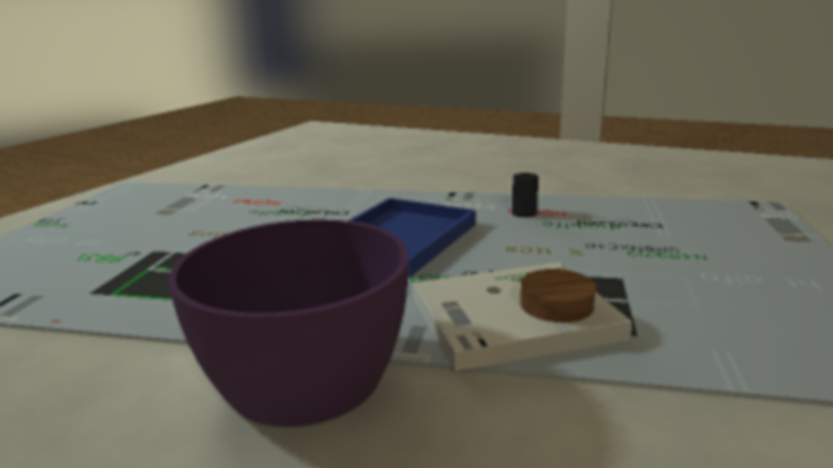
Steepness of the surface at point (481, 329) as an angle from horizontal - 0°
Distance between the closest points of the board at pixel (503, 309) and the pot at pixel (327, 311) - 0.026 m
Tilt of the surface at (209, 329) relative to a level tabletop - 86°
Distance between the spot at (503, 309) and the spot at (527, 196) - 0.174 m
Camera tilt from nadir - 69°
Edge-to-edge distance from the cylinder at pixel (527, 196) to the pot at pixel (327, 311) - 0.200 m
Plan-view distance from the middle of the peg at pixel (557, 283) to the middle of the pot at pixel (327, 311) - 0.136 m
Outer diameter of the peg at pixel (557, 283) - 0.038 m
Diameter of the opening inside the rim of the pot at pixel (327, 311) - 0.098 m
